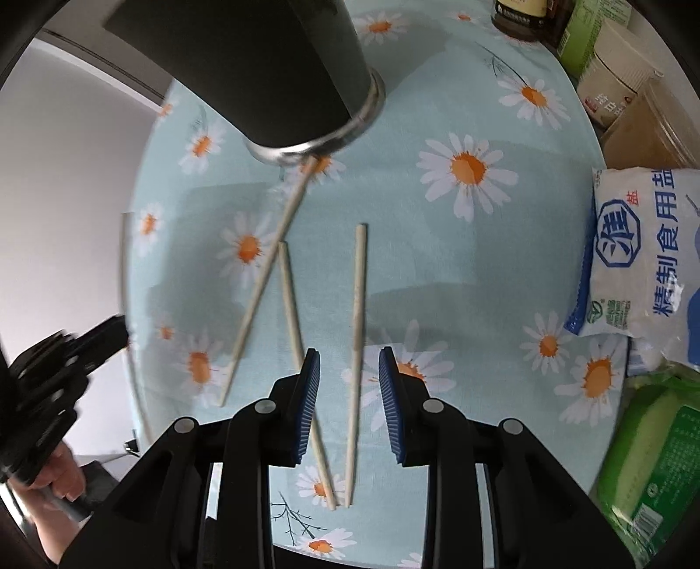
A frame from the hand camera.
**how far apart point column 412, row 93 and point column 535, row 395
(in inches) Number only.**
8.6

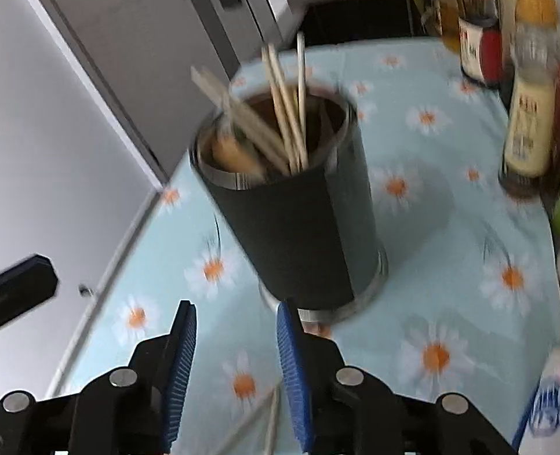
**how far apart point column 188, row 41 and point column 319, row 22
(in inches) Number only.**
21.9

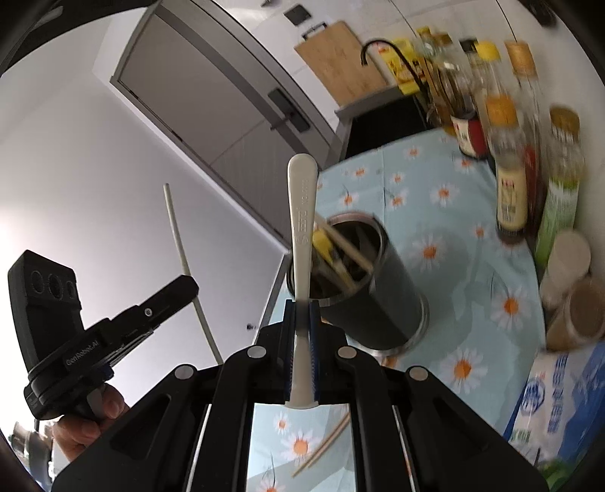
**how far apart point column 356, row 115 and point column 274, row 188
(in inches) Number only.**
31.0

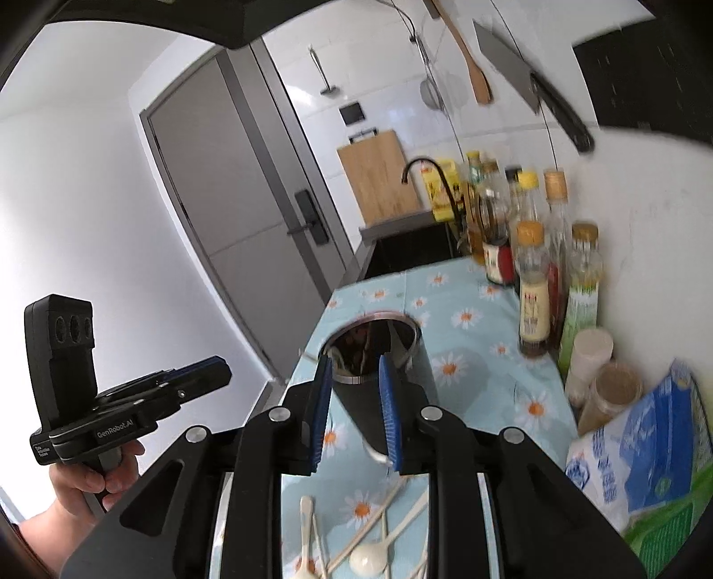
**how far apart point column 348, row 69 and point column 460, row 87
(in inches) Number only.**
22.6

